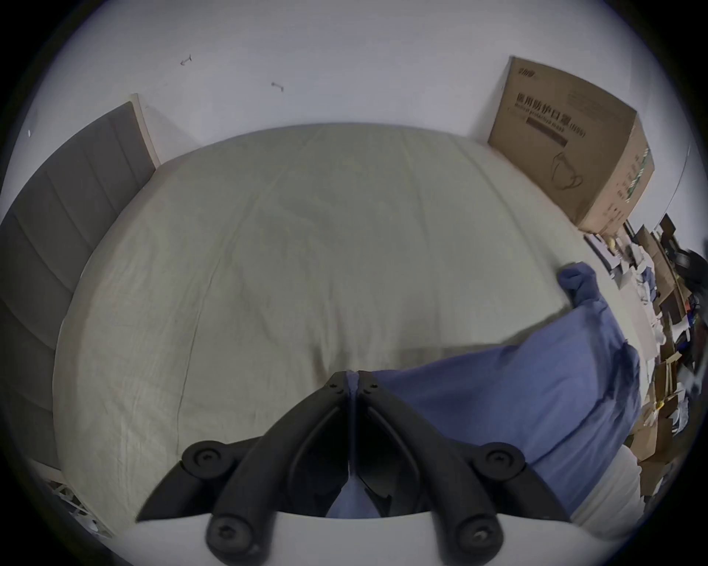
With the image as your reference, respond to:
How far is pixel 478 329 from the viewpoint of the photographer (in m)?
0.204

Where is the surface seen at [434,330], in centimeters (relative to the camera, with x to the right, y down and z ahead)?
(8.3, 4.8, 20.3)

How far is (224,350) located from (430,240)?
11.22 inches

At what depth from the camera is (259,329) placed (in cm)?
19.5

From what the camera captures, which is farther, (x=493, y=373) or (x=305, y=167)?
(x=305, y=167)

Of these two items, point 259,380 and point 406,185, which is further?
point 406,185

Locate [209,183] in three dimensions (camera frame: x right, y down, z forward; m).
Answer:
(-0.329, -0.228, 0.366)

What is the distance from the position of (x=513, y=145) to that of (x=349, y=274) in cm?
94.6

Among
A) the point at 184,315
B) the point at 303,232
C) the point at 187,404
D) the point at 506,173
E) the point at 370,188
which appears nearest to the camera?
the point at 187,404

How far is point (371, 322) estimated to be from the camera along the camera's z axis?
0.674 ft

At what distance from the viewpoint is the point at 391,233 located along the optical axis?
277mm

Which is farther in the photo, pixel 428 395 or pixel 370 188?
pixel 370 188

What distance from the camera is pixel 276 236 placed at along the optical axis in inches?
10.49

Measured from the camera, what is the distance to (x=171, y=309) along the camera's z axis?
19.7 cm

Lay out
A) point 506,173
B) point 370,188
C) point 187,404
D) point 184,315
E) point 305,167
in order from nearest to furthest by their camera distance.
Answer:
point 187,404 → point 184,315 → point 370,188 → point 305,167 → point 506,173

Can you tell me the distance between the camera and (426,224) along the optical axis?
293 millimetres

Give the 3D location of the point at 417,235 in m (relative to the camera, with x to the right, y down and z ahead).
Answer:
(0.087, -0.067, 0.278)

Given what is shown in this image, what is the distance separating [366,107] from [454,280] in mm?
756

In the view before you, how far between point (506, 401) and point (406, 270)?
18.3 centimetres

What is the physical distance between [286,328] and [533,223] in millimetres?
517

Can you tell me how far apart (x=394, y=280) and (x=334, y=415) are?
178mm

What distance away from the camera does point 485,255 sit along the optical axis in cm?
26.7

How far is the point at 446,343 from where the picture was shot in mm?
195
